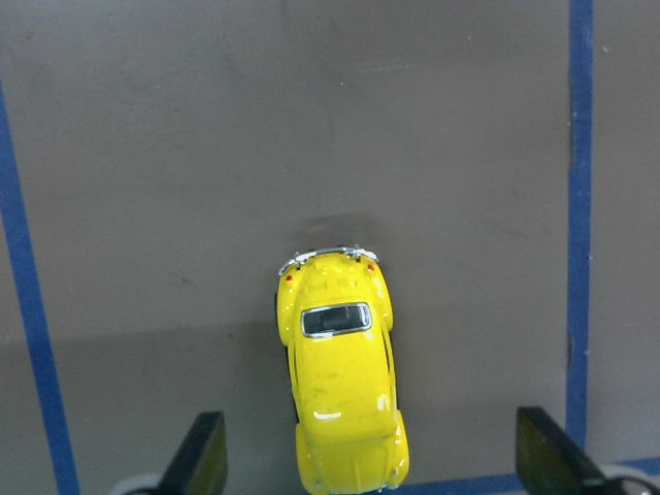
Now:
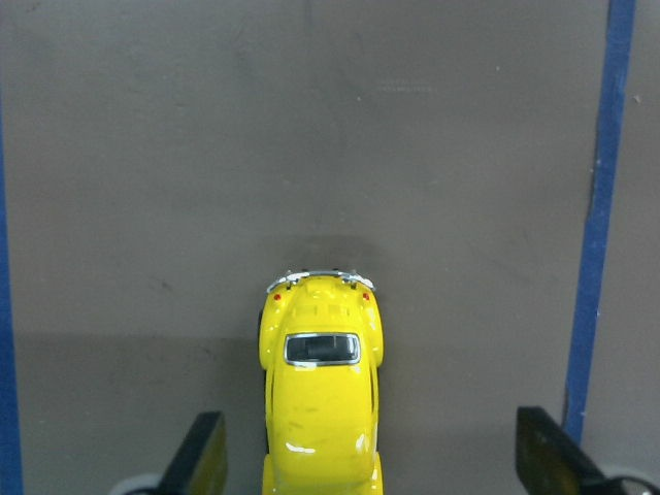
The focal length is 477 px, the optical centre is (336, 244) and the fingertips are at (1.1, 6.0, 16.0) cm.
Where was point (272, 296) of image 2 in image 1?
[284, 277]
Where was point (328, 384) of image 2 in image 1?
[345, 351]
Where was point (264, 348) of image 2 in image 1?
[283, 326]
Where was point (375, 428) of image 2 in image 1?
[394, 387]
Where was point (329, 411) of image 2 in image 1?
[349, 375]
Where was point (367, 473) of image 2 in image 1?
[391, 429]
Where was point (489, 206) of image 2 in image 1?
[476, 170]
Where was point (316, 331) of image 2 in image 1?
[328, 304]
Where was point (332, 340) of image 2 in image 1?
[344, 311]
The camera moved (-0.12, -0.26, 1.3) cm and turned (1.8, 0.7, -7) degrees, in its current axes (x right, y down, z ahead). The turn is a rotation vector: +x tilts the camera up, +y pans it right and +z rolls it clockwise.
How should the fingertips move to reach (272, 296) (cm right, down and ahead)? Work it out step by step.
Same point in image 1: (284, 277)
Lens distortion: small, but the shift is too small to rely on once the turn is undone
Estimated depth ≈ 17.9 cm
Right of the camera = (x − centre x) × depth ÷ focal length = (272 − 336) × 17.9 ÷ 477 = -2.4 cm
Down from the camera = (y − centre y) × depth ÷ focal length = (296 − 244) × 17.9 ÷ 477 = 2.0 cm
Offset = (right, down, depth) − fingertips = (-2.4, 2.0, 17.9) − (1.1, 6.0, 16.0) = (-3.5, -4.0, 1.9) cm
Between the fingers? no
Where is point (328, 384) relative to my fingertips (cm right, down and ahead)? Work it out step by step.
Same point in image 1: (345, 351)
Lens distortion: small
Without the rotation = (345, 351) rotated by (-1.8, -0.7, 7) degrees = (325, 367)
Parallax in y = 367 − 384 = -17 px
Pixels from centre = 367 − 244 = 123 px
Depth = (focal length × move down − pixels from centre × move ahead) ÷ parallax = (477 × (-0.26) − 123 × 1.3) ÷ (-17) = (-124.02 − 159.9) ÷ (-17) = -283.92 ÷ (-17) = 16.7 cm
Right of the camera = (x − centre x) × depth ÷ focal length = (328 − 336) × 16.7 ÷ 477 = -0.3 cm
Down from the camera = (y − centre y) × depth ÷ focal length = (384 − 244) × 16.7 ÷ 477 = 4.9 cm
Offset = (right, down, depth) − fingertips = (-0.3, 4.9, 16.7) − (1.1, 6.0, 16.0) = (-1.4, -1.1, 0.7) cm
Between the fingers? maybe
